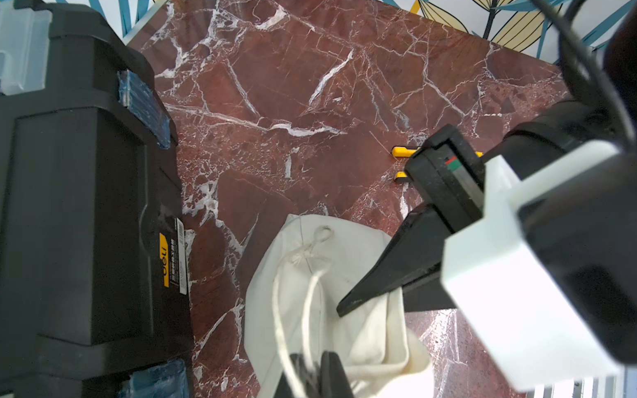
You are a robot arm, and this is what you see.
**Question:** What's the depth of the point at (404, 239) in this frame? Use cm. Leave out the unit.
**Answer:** 13.8

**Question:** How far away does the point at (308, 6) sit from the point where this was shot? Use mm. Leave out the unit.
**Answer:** 512

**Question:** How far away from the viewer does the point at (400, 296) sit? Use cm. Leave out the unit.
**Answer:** 14.1

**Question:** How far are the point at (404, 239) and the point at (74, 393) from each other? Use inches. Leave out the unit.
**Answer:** 7.8

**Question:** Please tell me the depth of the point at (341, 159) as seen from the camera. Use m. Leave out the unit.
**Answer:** 0.405

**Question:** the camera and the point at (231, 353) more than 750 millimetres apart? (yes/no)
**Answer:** no

